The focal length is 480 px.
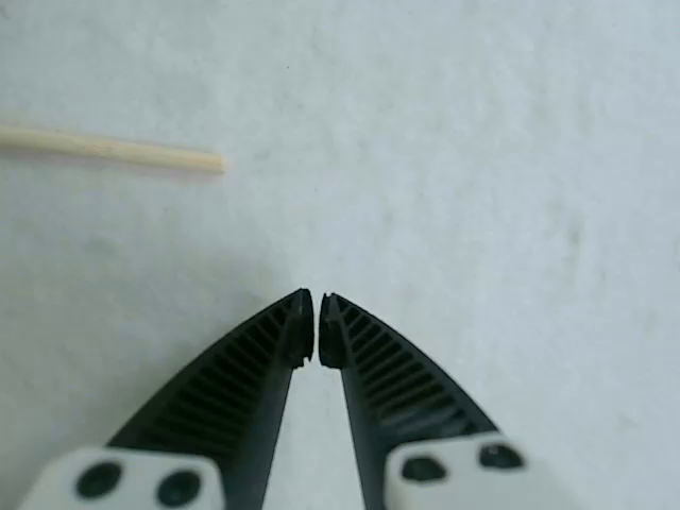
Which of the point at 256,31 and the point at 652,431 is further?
the point at 652,431

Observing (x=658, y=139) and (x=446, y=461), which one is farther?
(x=658, y=139)

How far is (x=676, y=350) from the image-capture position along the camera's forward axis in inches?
10.44

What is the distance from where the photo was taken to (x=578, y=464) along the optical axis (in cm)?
24.7

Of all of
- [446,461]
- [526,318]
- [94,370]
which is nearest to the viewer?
[446,461]

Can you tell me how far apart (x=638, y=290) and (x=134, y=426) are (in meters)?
0.256

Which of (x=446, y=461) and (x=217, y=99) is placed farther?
(x=217, y=99)

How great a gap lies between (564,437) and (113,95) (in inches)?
9.91

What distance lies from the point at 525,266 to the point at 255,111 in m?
0.141

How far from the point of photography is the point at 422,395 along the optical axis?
0.306 ft

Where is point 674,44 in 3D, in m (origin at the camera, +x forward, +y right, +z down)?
(0.239, 0.169, -0.102)

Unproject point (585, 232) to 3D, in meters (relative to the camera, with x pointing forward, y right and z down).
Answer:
(0.238, 0.124, -0.008)

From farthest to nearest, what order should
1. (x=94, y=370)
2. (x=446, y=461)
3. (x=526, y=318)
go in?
(x=526, y=318) > (x=94, y=370) > (x=446, y=461)

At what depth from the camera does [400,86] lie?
196 millimetres

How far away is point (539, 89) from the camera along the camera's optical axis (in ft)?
0.723

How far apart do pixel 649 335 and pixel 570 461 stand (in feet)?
0.262

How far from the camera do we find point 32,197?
15.4 centimetres

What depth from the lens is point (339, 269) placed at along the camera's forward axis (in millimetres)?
191

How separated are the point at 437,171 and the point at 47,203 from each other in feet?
0.479

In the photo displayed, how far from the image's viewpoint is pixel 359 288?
0.639ft

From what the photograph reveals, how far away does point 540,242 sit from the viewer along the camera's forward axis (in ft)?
0.748

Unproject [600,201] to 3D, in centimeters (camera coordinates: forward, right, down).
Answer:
(23.9, 13.2, -2.3)

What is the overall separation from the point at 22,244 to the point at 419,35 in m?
0.164
